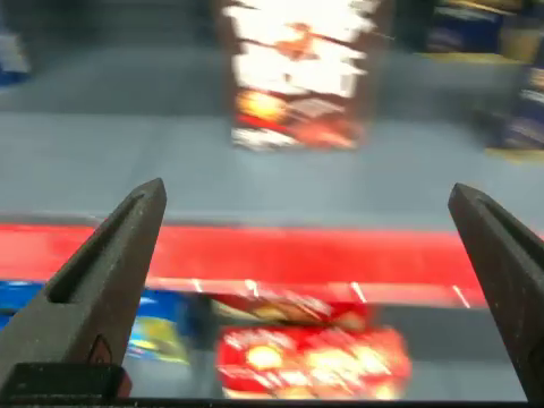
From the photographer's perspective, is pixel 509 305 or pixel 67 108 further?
pixel 67 108

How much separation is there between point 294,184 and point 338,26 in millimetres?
109

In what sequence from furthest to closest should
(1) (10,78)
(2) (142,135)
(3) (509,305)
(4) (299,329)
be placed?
(4) (299,329)
(1) (10,78)
(2) (142,135)
(3) (509,305)

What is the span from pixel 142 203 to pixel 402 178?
8.07 inches

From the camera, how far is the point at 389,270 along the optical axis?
0.241 m

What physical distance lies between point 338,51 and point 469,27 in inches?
9.78

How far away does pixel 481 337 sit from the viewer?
1.951 feet

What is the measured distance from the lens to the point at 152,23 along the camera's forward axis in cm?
44.4

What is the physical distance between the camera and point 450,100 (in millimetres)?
340

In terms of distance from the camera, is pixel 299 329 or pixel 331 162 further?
pixel 299 329

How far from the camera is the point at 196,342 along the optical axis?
61.4cm

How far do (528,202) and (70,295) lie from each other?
0.271 meters

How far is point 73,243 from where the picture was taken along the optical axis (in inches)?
9.87

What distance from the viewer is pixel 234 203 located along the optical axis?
0.254m

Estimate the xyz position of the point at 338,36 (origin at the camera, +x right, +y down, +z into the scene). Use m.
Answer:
(0.045, -0.113, 0.250)

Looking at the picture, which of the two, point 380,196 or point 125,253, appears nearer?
point 125,253

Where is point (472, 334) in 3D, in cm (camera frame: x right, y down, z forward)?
(32.8, 21.4, 59.8)

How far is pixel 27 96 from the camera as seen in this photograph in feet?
1.210

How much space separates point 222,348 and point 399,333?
29.3cm

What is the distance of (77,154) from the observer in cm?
29.9

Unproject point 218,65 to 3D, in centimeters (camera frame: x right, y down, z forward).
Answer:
(-5.7, -14.9, 40.2)

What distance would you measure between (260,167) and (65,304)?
0.211 metres

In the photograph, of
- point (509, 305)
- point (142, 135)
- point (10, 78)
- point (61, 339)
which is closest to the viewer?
point (61, 339)
